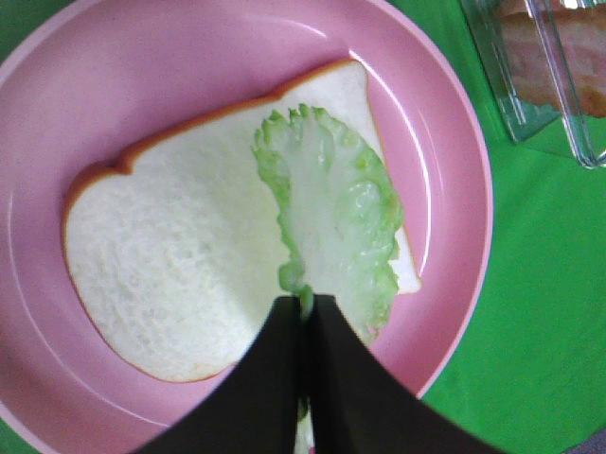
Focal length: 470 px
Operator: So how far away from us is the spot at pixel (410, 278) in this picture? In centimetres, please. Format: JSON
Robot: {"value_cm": 21}
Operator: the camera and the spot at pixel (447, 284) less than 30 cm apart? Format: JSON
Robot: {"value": true}
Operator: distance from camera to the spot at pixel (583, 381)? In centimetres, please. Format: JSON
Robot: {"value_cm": 30}
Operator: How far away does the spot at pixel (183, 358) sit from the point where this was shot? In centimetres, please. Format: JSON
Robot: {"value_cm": 18}
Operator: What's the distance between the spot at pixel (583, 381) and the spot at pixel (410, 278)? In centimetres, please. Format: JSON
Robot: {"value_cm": 18}
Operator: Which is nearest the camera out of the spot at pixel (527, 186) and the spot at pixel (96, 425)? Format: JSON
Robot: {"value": "spot at pixel (96, 425)"}
